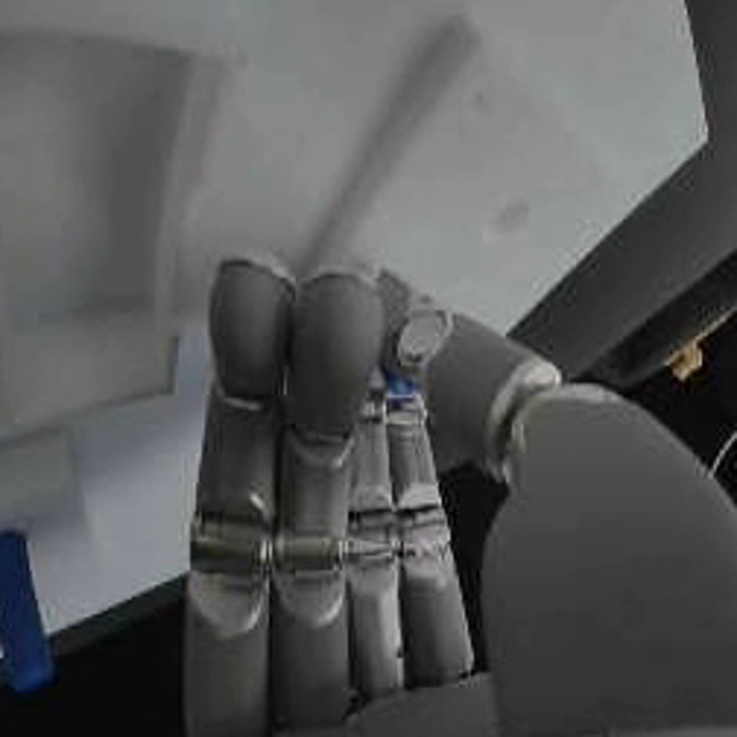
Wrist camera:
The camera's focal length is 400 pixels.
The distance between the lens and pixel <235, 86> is 6.7 cm.
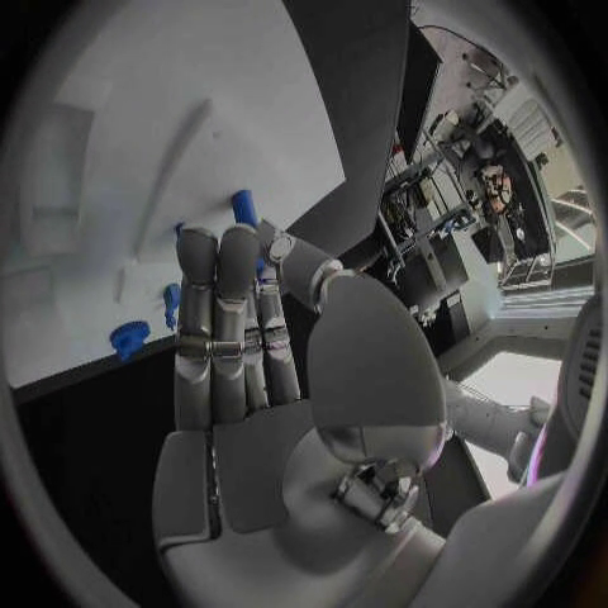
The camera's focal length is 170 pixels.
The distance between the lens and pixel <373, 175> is 20.3 cm.
